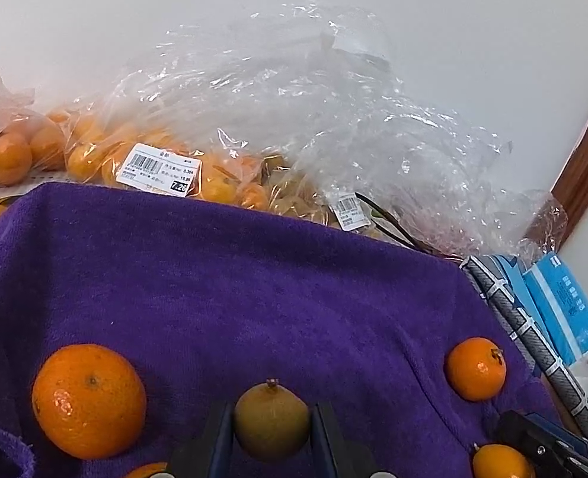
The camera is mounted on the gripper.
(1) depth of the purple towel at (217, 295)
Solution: 0.197 m
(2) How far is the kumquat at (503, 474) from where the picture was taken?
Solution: 0.139 m
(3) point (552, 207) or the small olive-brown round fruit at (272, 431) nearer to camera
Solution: The small olive-brown round fruit at (272, 431)
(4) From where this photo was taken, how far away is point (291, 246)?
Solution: 0.239 m
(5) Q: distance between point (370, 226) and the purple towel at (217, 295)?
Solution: 0.163 m
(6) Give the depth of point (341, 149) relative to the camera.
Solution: 0.343 m
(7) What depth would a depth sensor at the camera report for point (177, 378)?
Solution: 0.143 m
